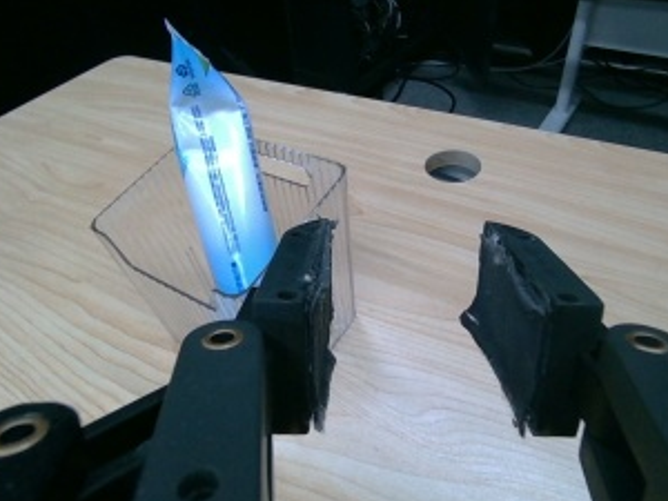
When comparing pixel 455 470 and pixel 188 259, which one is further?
pixel 188 259

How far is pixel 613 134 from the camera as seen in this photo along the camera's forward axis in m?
1.47

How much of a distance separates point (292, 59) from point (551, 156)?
1425 mm

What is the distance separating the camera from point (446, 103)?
171.2cm

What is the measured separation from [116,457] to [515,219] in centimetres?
34.9

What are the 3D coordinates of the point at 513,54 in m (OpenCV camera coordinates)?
(0.725, -0.792, 1.895)

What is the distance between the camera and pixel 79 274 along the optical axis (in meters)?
0.39

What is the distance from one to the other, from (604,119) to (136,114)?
150.2 cm

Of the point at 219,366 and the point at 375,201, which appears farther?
the point at 375,201

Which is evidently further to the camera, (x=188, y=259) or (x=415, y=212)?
(x=415, y=212)

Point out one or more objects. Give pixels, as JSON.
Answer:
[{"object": "clear plastic box", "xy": [161, 232]}]

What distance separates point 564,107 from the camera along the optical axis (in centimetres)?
151.2

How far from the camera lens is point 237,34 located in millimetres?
1579

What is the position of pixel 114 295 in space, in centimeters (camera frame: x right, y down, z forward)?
(-16.2, 3.3, 37.0)

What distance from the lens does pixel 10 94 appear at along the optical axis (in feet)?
3.50

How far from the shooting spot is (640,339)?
0.07 meters

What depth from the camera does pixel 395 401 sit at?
0.28 m

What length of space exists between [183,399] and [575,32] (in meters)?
1.64
